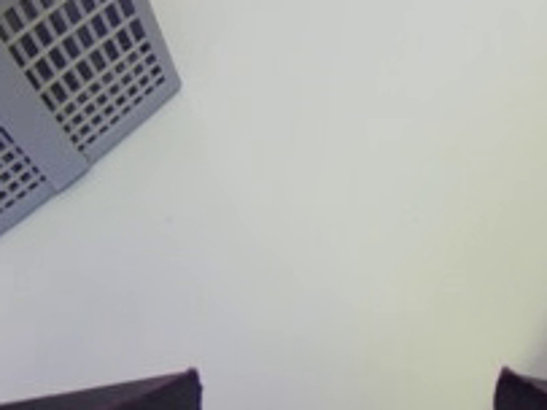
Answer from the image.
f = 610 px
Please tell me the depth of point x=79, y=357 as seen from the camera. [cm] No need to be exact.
Around 25 cm.
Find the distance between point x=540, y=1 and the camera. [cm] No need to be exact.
It's about 30 cm away.
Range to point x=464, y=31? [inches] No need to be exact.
Point x=464, y=31 sits about 12 in away.
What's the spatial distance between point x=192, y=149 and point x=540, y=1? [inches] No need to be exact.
About 8 in, straight-line.
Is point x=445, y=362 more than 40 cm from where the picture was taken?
No
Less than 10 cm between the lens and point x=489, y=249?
No
